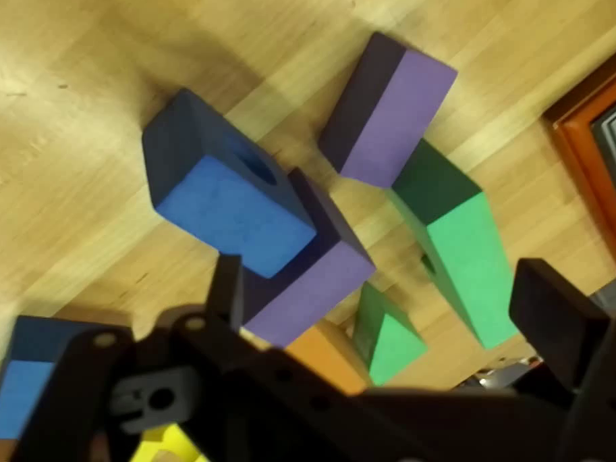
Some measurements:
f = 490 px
Tell me the actual length of the small purple block seen at (395, 117). Tell me briefly. Maybe 7.6 cm.
Seen from the camera, which is farther off, the green wedge seen at (390, 340) or the holed blue block seen at (227, 209)? Answer in a sentence. It's the green wedge.
3 cm wide hole, the small purple block seen at (395, 117) pass or not
True or false? false
The chessboard seen at (604, 192) and the larger purple block seen at (314, 293): distance? Tell me briefly. About 28.0 cm apart.
Which has more distance from the camera: the small purple block seen at (395, 117) or the chessboard seen at (604, 192)? Answer in a sentence. It's the chessboard.
